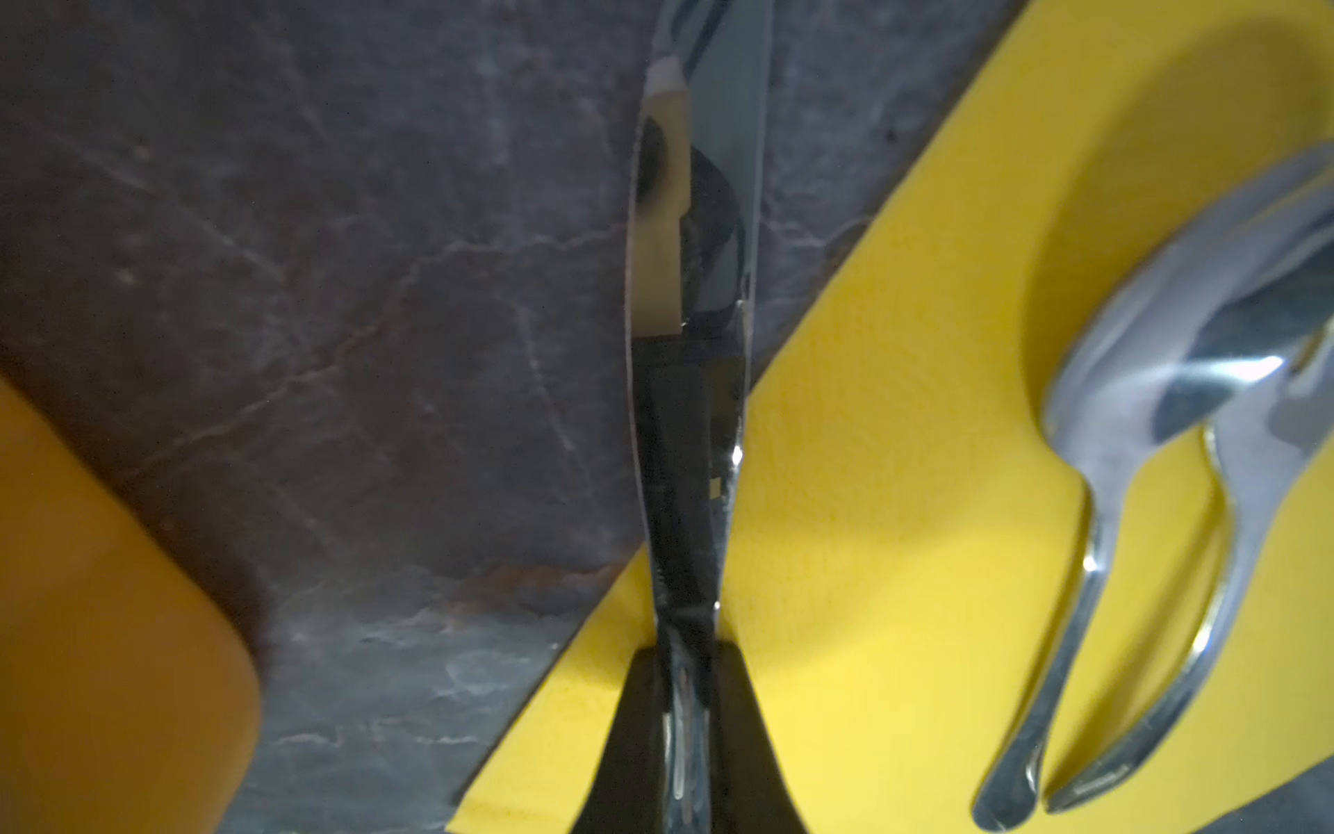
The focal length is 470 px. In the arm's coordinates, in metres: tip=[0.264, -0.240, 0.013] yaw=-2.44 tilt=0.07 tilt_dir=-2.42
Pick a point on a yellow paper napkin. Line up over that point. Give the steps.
Yellow paper napkin: at (905, 540)
Spot straight below the gripper: (671, 680)
Error right in the image ~ 0.042 m
Error up in the image ~ 0.030 m
Image right, in the arm's axes = (cos(yaw), sin(yaw)) = (cos(-2.44), sin(-2.44)) = (-0.764, -0.645)
Image up, in the arm's axes = (-sin(yaw), cos(yaw)) = (0.645, -0.764)
Move = error right * image right + error up * image up = 0.042 * (-0.764, -0.645) + 0.030 * (0.645, -0.764) = (-0.013, -0.050) m
Target = tip + move = (0.264, -0.240) + (-0.013, -0.050) = (0.251, -0.290) m
Length of the move = sqrt((-0.013)**2 + (-0.050)**2) = 0.052 m
Lined up before moving (within 0.02 m)? 0.052 >= 0.02, so no
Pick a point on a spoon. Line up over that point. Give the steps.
Spoon: at (1202, 325)
Spot straight below the gripper: (671, 680)
Error right in the image ~ 0.071 m
Error up in the image ~ 0.068 m
Image right, in the arm's axes = (cos(yaw), sin(yaw)) = (cos(-2.44), sin(-2.44)) = (-0.764, -0.645)
Image up, in the arm's axes = (-sin(yaw), cos(yaw)) = (0.645, -0.764)
Move = error right * image right + error up * image up = 0.071 * (-0.764, -0.645) + 0.068 * (0.645, -0.764) = (-0.010, -0.098) m
Target = tip + move = (0.264, -0.240) + (-0.010, -0.098) = (0.254, -0.338) m
Length of the move = sqrt((-0.010)**2 + (-0.098)**2) = 0.099 m
Lined up before moving (within 0.02 m)? 0.099 >= 0.02, so no
